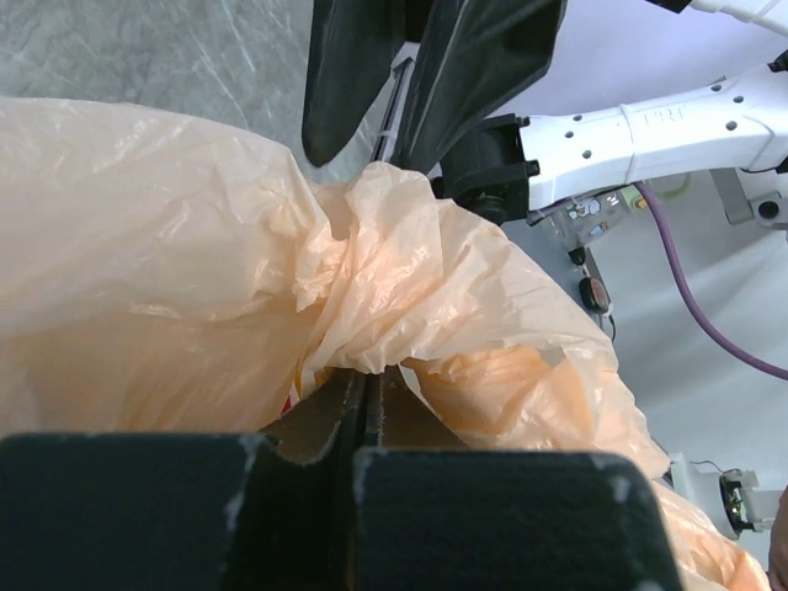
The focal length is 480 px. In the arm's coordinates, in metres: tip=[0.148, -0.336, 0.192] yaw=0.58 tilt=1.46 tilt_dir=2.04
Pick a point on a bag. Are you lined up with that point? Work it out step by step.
Bag: at (176, 259)
Going straight down, the gripper lands at: (373, 355)
Offset right in the image ≈ -0.056 m
Offset up in the image ≈ 0.021 m
Image right, in the arm's axes = (cos(yaw), sin(yaw)) = (cos(0.58), sin(0.58)) = (0.836, 0.548)
Image up, in the arm's axes = (-sin(yaw), cos(yaw)) = (-0.548, 0.836)
Move = offset right × image right + offset up × image up = -0.056 × (0.836, 0.548) + 0.021 × (-0.548, 0.836) = (-0.058, -0.013) m
New position = tip + move = (0.148, -0.336) + (-0.058, -0.013) = (0.090, -0.349) m
Distance to move = √((-0.058)² + (-0.013)²) = 0.059 m
Lined up (within 0.02 m)? 0.059 ≥ 0.02, so no
